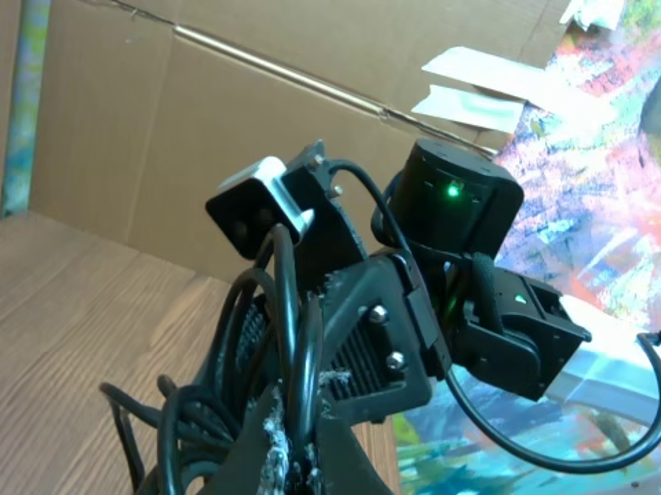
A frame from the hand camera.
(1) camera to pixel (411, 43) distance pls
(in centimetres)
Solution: about 73.7 cm
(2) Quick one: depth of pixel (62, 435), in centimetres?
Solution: about 51.6 cm
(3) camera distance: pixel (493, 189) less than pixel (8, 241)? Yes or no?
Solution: yes
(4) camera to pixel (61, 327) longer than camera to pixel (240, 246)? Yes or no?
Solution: yes
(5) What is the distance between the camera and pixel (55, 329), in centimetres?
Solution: about 64.7 cm
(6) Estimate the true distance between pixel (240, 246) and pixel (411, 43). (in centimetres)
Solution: about 63.0 cm
